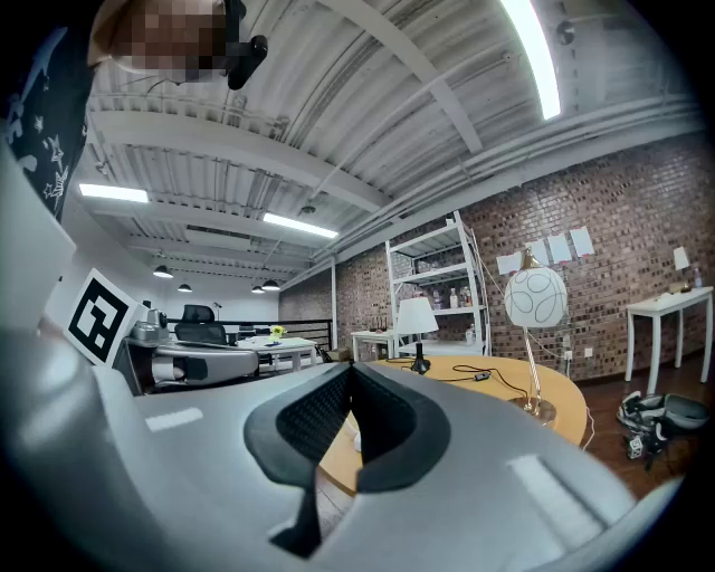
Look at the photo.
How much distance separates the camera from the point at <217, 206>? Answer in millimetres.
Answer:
2107 millimetres
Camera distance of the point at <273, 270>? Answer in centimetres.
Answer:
457.2 centimetres
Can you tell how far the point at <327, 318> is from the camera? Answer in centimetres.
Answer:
384.7 centimetres
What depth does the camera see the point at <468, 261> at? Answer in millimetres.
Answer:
1327 millimetres
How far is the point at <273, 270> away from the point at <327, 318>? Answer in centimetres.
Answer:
225.3 centimetres
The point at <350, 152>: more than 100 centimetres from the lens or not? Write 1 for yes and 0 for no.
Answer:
1
